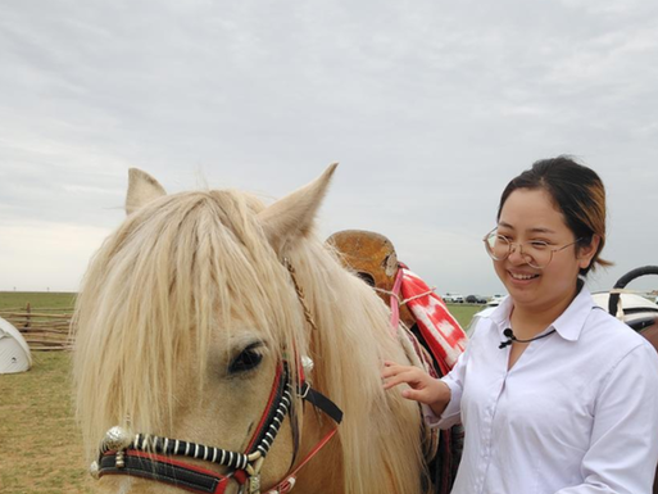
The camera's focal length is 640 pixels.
The depth of the decorated halter at (x=236, y=462) is 29.5 in.
